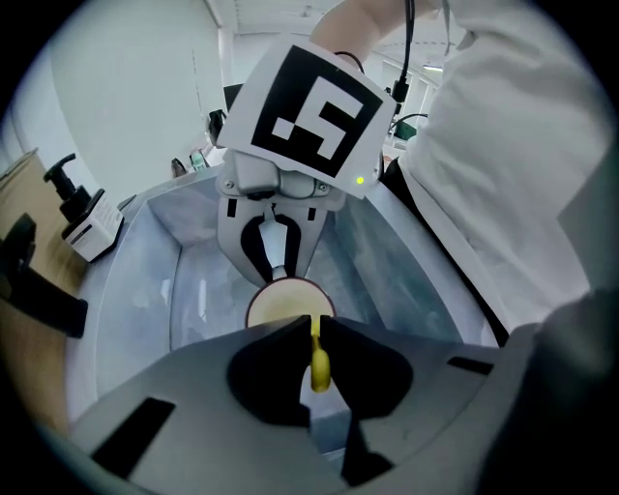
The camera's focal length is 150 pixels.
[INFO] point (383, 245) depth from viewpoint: 16.3 centimeters
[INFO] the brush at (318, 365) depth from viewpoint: 5.5 centimeters
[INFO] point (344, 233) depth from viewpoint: 25.5 centimeters
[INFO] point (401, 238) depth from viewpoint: 13.5 centimeters
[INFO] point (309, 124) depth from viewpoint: 7.3 centimeters
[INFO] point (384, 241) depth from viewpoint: 16.0 centimeters
